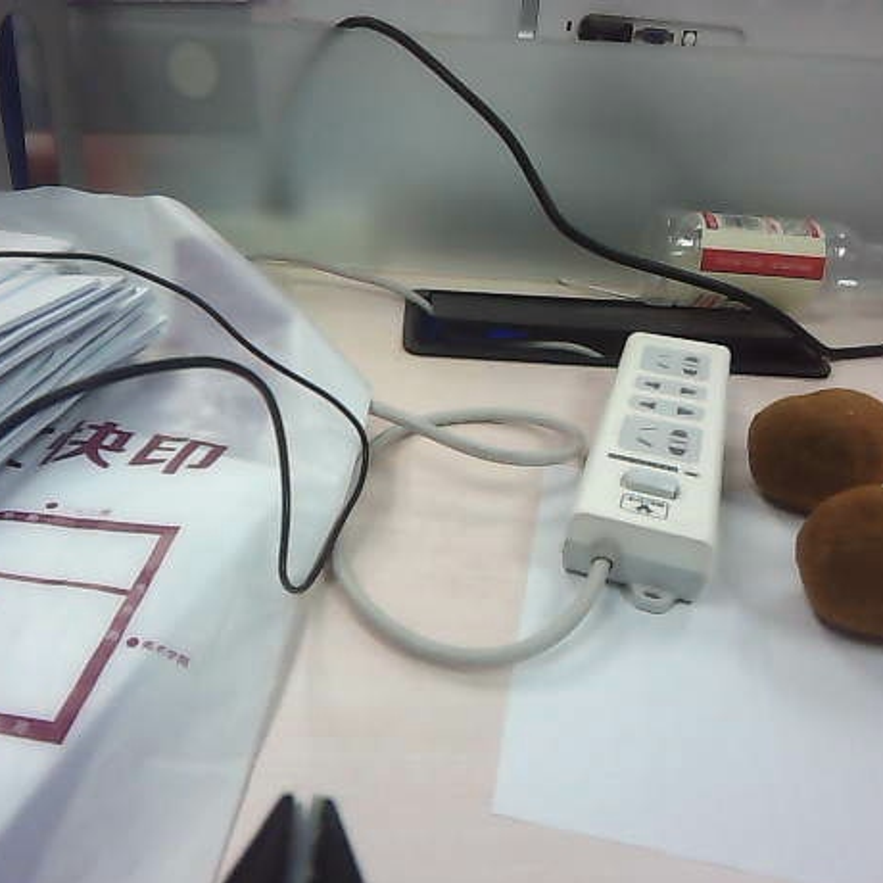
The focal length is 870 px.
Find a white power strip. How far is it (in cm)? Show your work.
Pixel: (649, 490)
Edges: (589, 457), (720, 486)
Size in the image = sqrt((720 - 589)**2 + (486 - 457)**2) = 134 px
Physical size ~ 5.4 cm
Distance from the camera = focal length * physical size / size in the image = 870 * 5.4 / 134 = 35.1 cm
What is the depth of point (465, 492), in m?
0.41
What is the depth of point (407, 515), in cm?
39.6
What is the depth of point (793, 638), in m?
0.34
